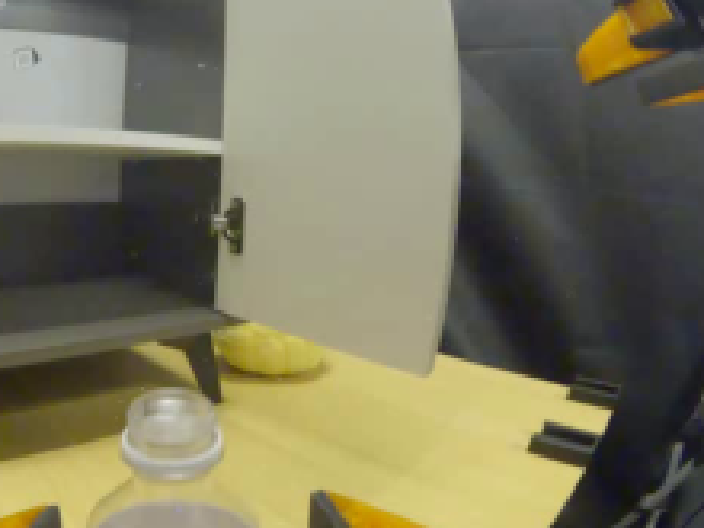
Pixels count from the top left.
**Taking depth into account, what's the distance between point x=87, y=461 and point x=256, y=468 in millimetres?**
Approx. 171 mm.

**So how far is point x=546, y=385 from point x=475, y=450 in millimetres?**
Approx. 283 mm.

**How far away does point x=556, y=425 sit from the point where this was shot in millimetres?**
Approx. 539 mm.

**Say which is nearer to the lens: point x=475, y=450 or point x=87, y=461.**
Point x=87, y=461.

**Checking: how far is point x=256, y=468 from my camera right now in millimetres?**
Approx. 431 mm.

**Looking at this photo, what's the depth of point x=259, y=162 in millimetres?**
Approx. 470 mm.

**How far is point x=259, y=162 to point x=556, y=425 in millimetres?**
Approx. 503 mm.

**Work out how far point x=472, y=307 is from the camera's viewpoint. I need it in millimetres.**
Approx. 1354 mm.

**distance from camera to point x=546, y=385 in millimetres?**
Approx. 743 mm.

